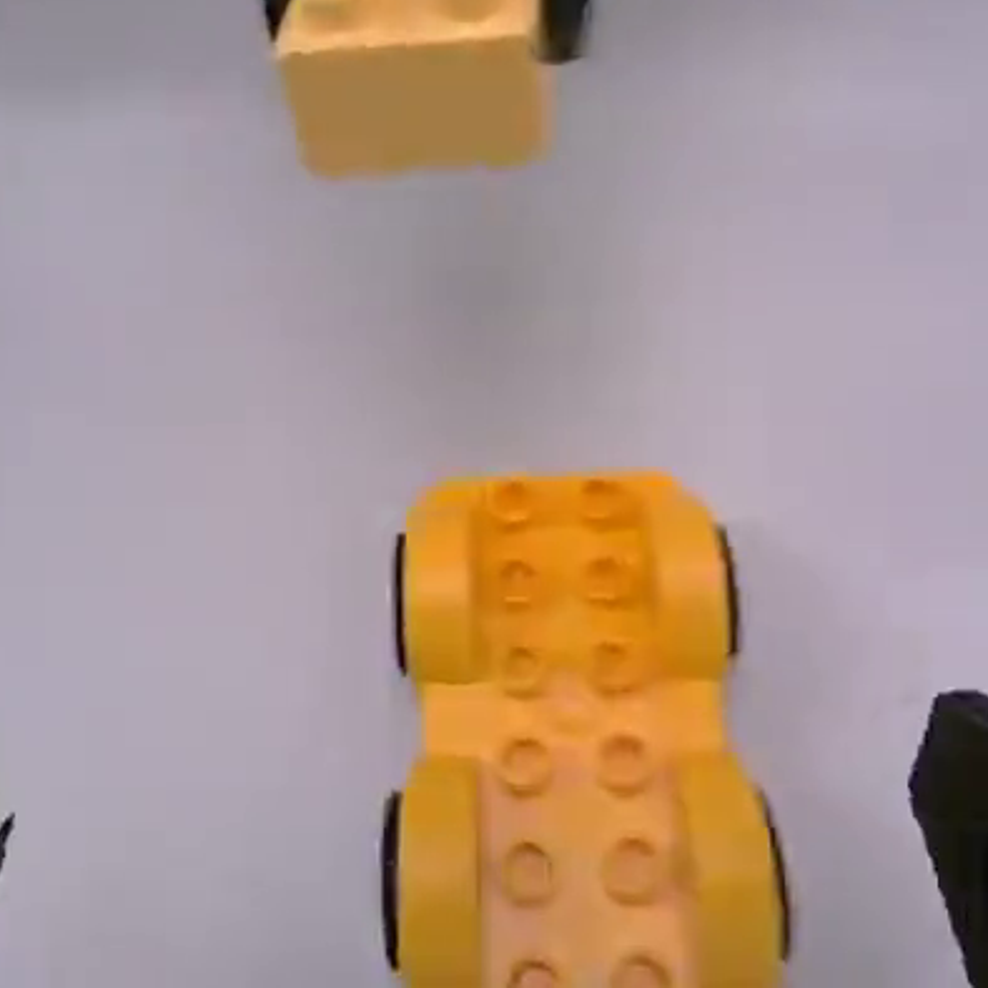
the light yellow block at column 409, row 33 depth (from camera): 115 mm
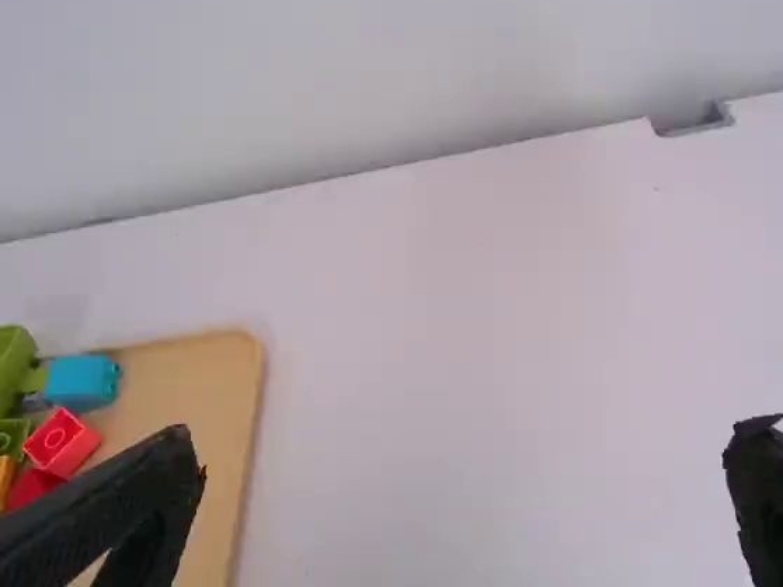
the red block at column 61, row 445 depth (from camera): 354 mm
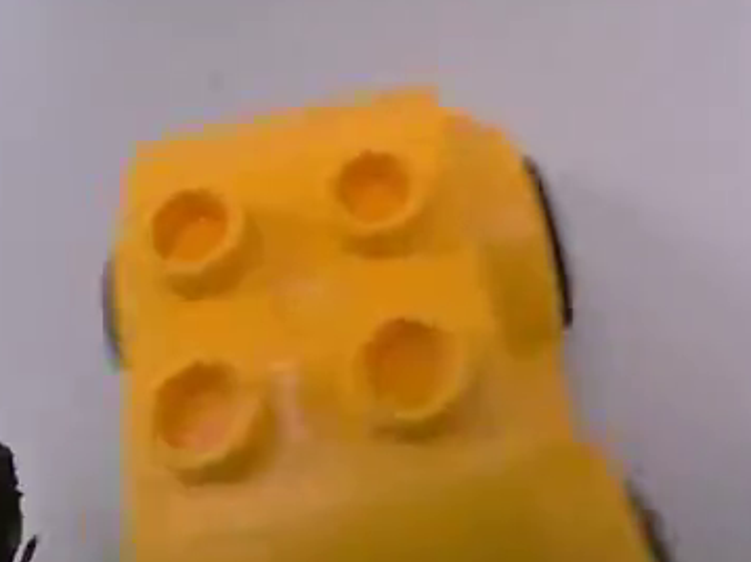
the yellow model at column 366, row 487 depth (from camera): 67 mm
